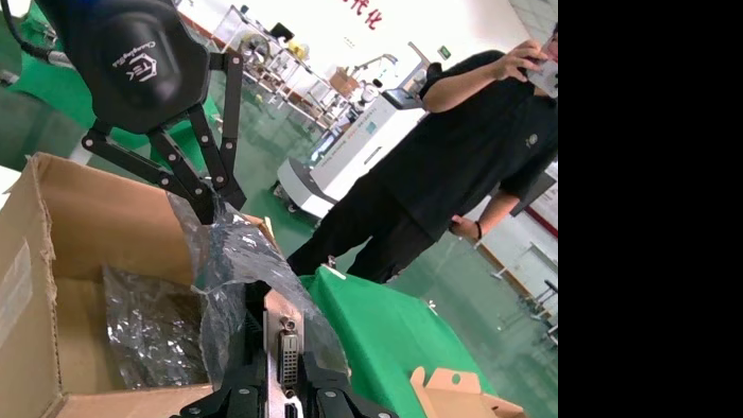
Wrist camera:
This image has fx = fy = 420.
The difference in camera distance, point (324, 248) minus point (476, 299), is -3.41 meters.
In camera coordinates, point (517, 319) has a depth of 5.81 meters.
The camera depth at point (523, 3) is 6.80 meters.
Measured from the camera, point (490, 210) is 1.67 meters away.
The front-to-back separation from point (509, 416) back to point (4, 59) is 1.06 meters.
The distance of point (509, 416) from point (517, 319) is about 5.53 meters.
